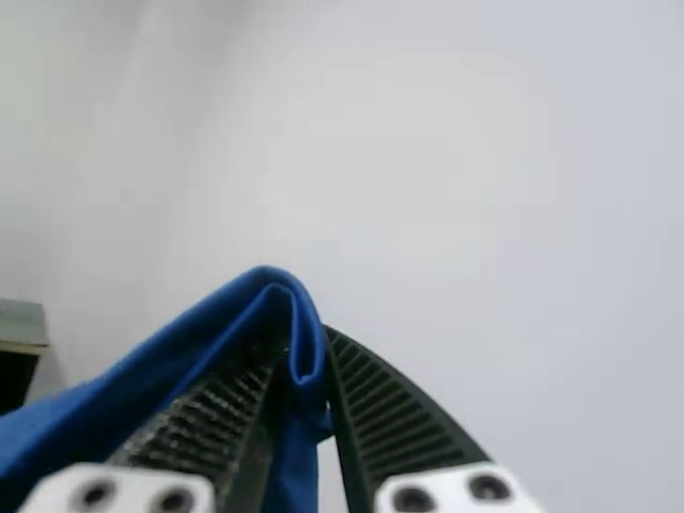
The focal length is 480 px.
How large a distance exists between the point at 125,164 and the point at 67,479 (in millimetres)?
809

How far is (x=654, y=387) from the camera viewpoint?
333 mm

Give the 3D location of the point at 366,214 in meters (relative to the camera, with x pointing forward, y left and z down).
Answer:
(0.507, -0.031, -0.039)

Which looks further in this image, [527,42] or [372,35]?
[372,35]

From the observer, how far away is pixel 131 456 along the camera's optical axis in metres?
0.082

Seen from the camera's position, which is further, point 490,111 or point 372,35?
point 372,35

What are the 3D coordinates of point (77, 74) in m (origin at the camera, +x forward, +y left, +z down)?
(0.786, 0.417, -0.286)

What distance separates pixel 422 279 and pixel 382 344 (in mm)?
75

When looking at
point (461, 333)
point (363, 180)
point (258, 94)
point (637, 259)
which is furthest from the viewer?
point (258, 94)

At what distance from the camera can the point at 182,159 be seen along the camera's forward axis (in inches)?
28.32

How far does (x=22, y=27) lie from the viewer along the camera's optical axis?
755 mm

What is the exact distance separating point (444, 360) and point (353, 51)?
36.0cm

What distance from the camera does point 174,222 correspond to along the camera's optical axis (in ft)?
2.310

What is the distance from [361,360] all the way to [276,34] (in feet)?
2.063

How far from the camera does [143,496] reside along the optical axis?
71 mm

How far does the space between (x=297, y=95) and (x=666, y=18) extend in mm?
382

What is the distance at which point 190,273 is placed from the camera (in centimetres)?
66.5

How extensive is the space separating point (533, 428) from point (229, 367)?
33.7cm

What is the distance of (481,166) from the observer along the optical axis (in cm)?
43.9

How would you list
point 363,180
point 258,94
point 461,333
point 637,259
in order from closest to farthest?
1. point 637,259
2. point 461,333
3. point 363,180
4. point 258,94

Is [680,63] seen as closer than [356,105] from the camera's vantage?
Yes

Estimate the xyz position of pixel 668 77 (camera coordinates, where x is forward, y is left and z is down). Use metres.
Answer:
(0.361, -0.247, -0.130)

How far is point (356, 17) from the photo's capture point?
0.566 metres
